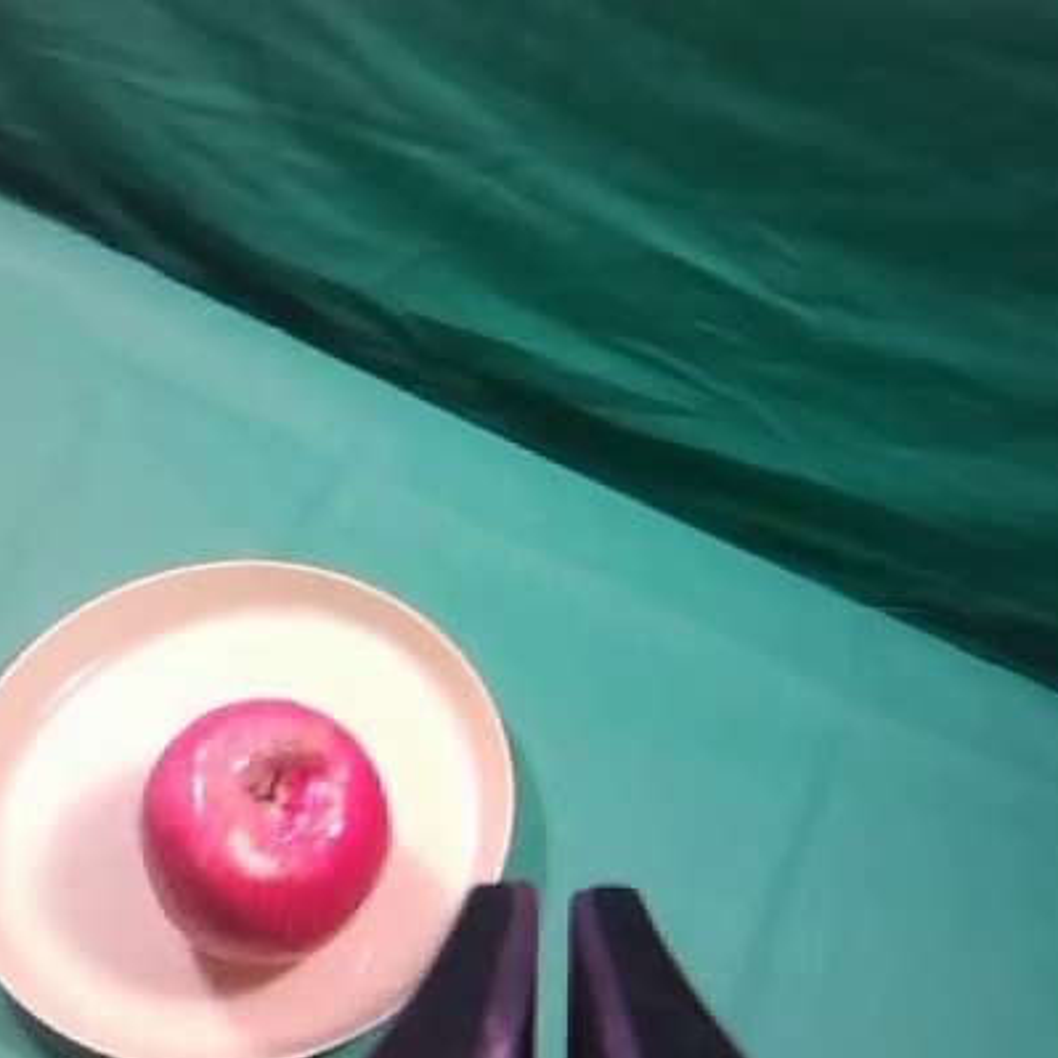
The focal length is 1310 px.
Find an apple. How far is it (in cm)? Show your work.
Location: (266, 799)
Endpoints: (266, 698), (266, 963)
Size in pixels = 963 − 698 = 265 px
Physical size ≈ 8.0 cm
Distance from the camera = focal length × physical size / size in pixels = 1310 × 8.0 / 265 = 39.5 cm
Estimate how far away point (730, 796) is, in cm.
49.1
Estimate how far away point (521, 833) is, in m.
0.47
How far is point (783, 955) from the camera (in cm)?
46.0
